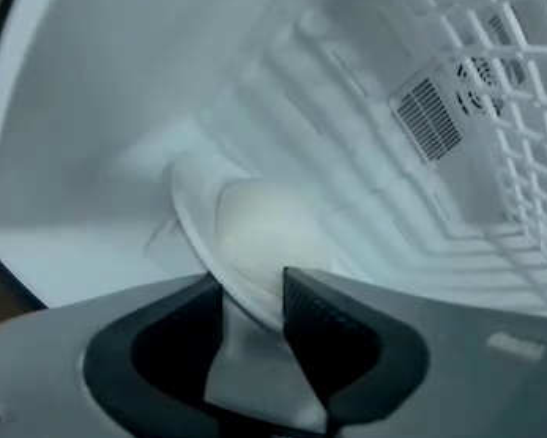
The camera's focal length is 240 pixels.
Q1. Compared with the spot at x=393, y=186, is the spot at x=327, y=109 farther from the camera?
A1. No

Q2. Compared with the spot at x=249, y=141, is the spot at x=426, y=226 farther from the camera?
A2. Yes

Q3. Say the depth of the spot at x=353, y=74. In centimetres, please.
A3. 19.2 cm

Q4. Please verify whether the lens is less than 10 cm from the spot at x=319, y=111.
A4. No

